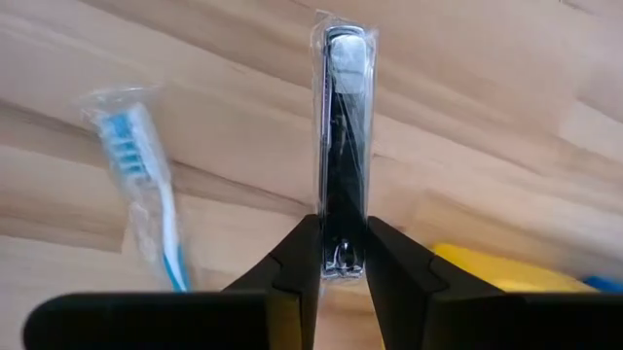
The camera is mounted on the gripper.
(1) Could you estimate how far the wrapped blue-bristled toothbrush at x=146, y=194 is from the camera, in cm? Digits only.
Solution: 15.2
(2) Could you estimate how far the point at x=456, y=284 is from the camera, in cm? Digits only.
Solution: 6.2
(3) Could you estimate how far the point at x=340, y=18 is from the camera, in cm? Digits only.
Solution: 14.1
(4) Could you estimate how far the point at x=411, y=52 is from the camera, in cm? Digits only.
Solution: 15.2
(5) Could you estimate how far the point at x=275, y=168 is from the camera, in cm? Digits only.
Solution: 16.2
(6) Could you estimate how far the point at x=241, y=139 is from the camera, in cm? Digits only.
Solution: 15.3
